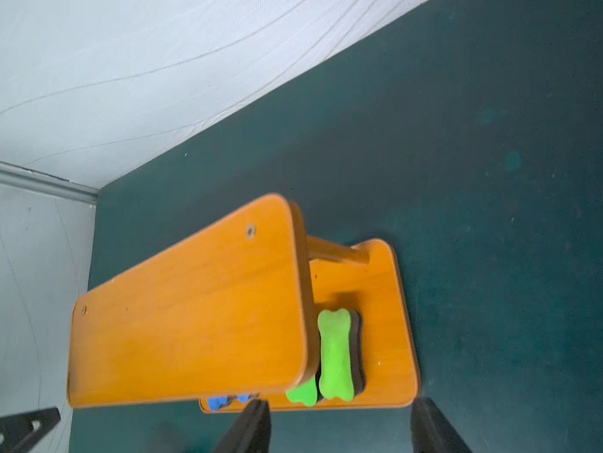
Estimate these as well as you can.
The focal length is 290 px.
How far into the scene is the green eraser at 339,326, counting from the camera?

25.9 cm from the camera.

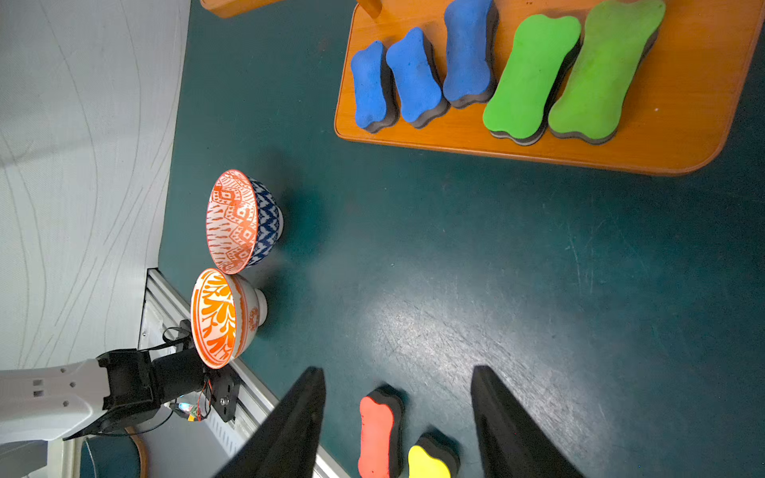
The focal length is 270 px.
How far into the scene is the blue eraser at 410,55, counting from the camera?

22.6 cm from the camera.

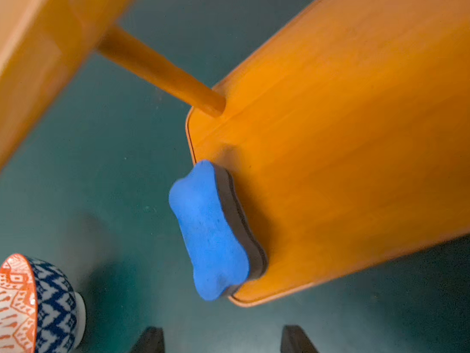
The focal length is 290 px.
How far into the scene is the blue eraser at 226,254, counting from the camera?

15.4 cm from the camera.

